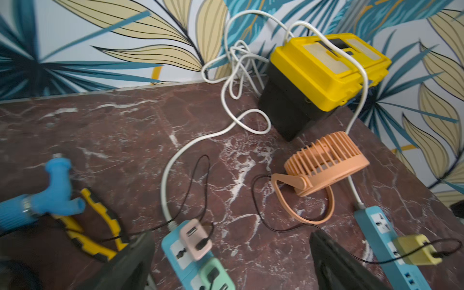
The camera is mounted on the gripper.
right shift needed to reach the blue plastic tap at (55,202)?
No.
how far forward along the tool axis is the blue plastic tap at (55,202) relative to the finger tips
9.9 centimetres.
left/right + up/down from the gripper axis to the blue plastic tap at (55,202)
Left: 23.6 centimetres / down: 7.6 centimetres.
